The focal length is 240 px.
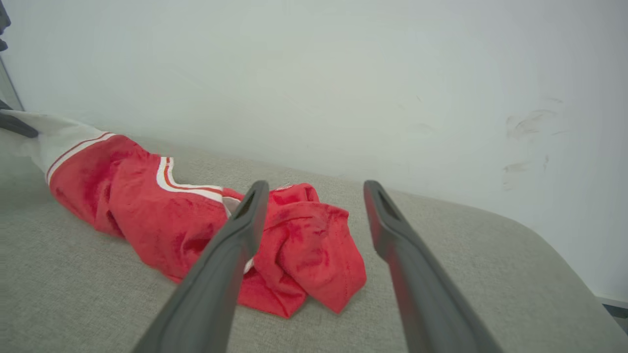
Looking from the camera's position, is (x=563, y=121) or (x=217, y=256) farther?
(x=563, y=121)

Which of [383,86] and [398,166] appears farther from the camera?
[398,166]

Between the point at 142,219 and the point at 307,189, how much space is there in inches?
5.71

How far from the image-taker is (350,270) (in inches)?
7.59

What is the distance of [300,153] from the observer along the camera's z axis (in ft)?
1.90

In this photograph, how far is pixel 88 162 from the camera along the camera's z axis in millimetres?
247

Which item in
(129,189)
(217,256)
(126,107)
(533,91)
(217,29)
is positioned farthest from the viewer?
(126,107)

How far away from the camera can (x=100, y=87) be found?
614mm

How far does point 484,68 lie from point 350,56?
0.24 m

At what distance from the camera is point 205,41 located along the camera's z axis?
50.1 centimetres

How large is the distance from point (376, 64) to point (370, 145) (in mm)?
166

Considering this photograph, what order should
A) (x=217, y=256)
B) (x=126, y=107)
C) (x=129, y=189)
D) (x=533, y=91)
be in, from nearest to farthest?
(x=217, y=256)
(x=129, y=189)
(x=533, y=91)
(x=126, y=107)

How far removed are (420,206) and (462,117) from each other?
236 mm

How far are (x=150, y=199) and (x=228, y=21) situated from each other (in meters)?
0.43

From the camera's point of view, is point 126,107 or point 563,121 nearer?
point 563,121

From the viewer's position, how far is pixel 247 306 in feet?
0.62

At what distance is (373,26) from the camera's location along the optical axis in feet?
1.40

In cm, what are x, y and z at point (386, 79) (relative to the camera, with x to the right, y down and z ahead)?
(14.6, -18.4, 46.4)

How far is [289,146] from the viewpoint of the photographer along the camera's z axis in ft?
1.89

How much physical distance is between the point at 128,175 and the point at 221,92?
36.2 cm

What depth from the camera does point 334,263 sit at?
0.622 ft

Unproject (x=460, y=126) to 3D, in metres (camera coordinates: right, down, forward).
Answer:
(0.300, -0.095, 0.475)

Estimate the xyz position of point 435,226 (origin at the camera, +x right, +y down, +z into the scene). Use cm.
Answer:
(16.5, 7.0, 31.6)
